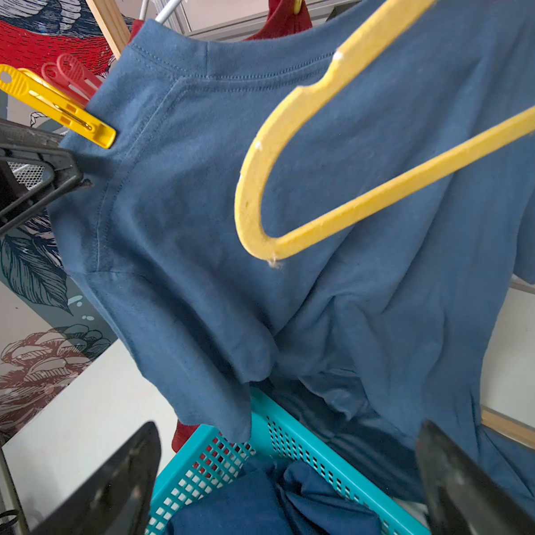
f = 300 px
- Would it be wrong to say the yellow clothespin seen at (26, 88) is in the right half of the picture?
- Yes.
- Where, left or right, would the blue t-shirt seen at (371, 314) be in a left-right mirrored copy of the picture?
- Left.
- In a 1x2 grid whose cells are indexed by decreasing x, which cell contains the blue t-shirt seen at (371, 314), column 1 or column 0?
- Column 0.
